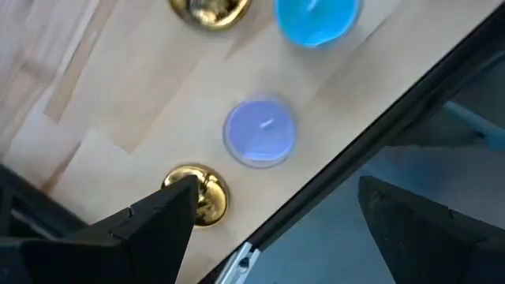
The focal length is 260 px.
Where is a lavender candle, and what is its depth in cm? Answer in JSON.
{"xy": [260, 132], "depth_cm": 18.5}
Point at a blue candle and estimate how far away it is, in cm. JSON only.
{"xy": [317, 17], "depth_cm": 15.5}
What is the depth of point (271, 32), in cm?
19.4
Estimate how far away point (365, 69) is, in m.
0.195
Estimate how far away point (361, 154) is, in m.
0.217
